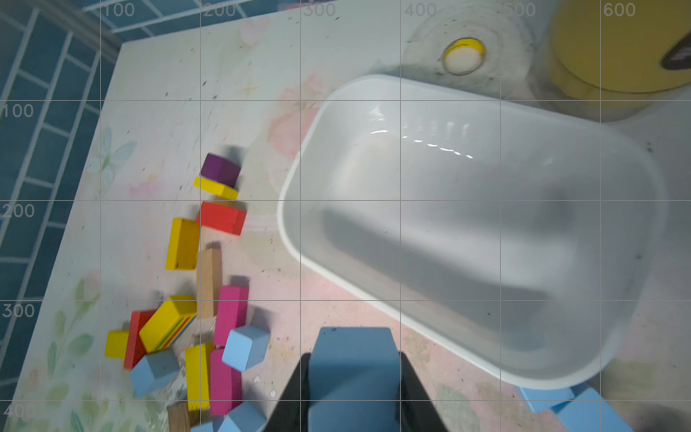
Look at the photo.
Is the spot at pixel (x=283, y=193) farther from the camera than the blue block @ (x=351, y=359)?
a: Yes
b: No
a
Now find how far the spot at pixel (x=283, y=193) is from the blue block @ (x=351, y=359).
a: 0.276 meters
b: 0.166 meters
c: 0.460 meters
b
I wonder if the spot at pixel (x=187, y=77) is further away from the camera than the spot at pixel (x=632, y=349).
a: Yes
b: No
a
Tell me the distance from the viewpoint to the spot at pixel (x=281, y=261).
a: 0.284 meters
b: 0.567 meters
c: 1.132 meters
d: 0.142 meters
a
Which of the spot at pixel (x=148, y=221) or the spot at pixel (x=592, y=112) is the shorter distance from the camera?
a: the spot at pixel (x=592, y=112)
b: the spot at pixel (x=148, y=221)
a
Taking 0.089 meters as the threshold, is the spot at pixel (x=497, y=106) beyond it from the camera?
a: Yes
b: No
a
